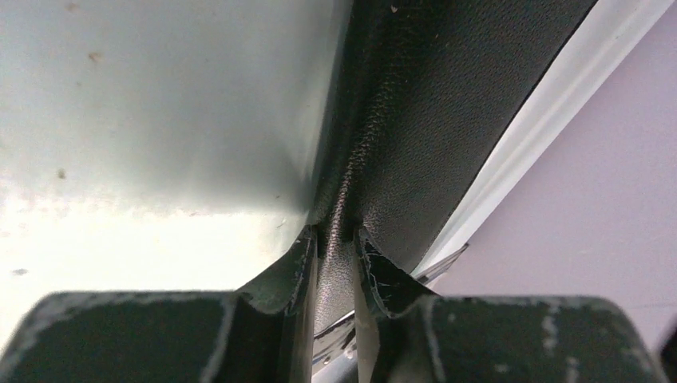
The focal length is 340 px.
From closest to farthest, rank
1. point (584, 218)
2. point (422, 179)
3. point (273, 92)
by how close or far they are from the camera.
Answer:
point (273, 92), point (422, 179), point (584, 218)

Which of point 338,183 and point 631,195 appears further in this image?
point 631,195

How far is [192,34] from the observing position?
0.229 ft

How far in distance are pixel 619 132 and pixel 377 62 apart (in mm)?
659

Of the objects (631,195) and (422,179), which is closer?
(422,179)

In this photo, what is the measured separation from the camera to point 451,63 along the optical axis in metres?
0.114

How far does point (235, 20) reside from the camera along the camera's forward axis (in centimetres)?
7.4

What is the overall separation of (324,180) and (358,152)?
0.018 meters

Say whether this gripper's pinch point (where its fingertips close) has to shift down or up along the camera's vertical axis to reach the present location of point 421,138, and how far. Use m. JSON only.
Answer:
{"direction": "up", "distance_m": 0.040}

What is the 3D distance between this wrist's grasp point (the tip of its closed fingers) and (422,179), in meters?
0.047

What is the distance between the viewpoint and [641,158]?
557 millimetres

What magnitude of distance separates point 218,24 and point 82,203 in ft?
0.166

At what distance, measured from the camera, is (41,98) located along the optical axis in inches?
2.35

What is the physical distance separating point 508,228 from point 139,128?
72.9 centimetres

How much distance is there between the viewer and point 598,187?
0.594 m

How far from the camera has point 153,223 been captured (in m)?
0.096

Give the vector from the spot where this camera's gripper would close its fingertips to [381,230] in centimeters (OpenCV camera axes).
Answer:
(2.1, -0.1, 1.6)

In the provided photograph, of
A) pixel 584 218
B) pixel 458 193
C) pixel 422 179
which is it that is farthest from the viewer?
pixel 584 218

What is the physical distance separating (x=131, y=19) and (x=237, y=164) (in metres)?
0.049

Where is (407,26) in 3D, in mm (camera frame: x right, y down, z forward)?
(18, -45, 93)

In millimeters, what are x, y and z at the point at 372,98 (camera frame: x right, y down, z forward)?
(10, -29, 105)

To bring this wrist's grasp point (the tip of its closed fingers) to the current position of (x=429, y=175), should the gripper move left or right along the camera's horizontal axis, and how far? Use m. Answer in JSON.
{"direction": "right", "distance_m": 0.043}

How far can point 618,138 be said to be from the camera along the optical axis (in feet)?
1.874

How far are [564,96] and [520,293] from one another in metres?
0.443

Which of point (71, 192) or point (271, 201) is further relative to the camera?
point (271, 201)

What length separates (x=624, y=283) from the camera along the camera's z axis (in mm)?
585

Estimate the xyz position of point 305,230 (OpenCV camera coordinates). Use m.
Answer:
(-0.014, 0.015, 0.138)
